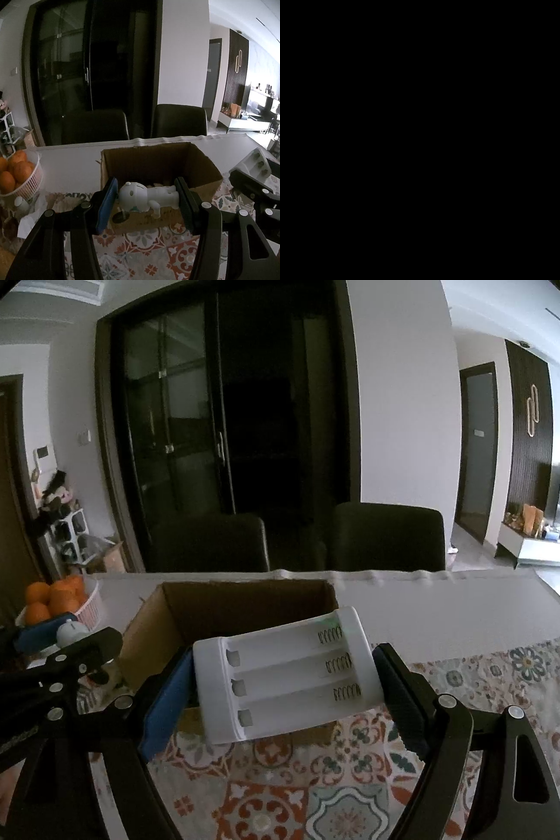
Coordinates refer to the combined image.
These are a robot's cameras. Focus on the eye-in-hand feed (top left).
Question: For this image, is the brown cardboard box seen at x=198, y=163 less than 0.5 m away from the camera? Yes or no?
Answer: yes

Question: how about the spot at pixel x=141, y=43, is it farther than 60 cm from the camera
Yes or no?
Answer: yes

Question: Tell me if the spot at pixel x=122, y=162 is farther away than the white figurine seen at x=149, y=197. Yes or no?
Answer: yes

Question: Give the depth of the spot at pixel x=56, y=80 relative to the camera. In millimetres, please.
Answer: 1178 mm

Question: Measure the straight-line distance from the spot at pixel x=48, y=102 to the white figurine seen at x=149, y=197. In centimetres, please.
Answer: 171.0 cm

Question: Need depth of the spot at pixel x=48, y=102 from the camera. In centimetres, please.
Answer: 128.2 cm

